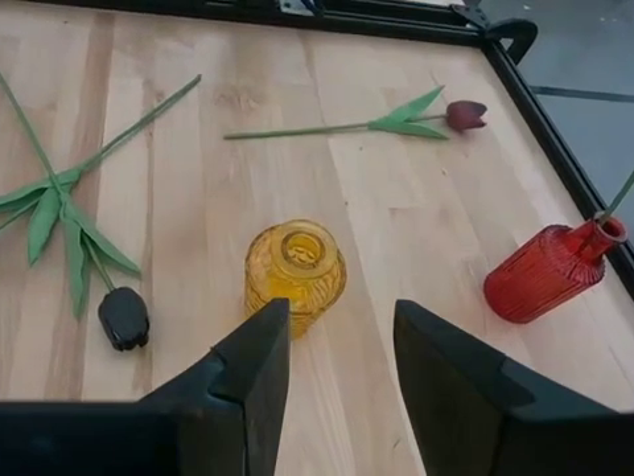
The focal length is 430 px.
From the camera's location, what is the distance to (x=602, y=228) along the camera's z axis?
13.18 inches

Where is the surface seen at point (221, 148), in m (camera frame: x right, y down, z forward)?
(-0.100, -0.093, 0.443)

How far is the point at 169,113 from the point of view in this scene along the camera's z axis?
0.452m

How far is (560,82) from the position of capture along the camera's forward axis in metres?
2.414

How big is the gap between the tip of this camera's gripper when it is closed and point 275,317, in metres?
0.025

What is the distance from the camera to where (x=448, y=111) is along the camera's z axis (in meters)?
0.549

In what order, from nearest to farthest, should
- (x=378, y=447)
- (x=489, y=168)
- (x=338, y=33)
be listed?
(x=378, y=447) → (x=489, y=168) → (x=338, y=33)

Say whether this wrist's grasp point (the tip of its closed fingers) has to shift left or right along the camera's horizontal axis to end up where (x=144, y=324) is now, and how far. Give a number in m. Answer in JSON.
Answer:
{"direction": "left", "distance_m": 0.132}

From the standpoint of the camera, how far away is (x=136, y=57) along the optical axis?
486 mm

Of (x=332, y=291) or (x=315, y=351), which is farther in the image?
(x=315, y=351)

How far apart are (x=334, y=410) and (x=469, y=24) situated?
0.623 meters

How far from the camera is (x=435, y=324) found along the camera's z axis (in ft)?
0.291

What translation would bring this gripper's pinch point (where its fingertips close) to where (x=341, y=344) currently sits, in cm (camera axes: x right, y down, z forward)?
(1.3, 7.0, 25.0)

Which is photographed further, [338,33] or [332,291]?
[338,33]

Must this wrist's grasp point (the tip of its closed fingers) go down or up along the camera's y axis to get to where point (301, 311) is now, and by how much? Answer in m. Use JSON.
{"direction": "down", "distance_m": 0.030}

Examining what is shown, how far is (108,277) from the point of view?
1.105ft

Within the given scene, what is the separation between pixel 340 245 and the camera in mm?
413

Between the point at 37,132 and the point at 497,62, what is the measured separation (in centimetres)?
62.0

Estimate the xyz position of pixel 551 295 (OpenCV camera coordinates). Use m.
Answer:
(0.201, 0.049, 0.370)

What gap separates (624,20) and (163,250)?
386.6 cm

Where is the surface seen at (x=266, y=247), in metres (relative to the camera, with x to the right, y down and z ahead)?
(-0.034, 0.007, 0.288)

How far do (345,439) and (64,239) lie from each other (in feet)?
0.908

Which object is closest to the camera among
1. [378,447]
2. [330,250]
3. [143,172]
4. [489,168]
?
[330,250]

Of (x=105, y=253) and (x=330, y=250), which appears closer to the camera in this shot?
(x=330, y=250)

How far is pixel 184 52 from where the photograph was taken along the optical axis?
0.511 meters

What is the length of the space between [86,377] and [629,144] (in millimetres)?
2689

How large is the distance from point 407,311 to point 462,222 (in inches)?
15.64
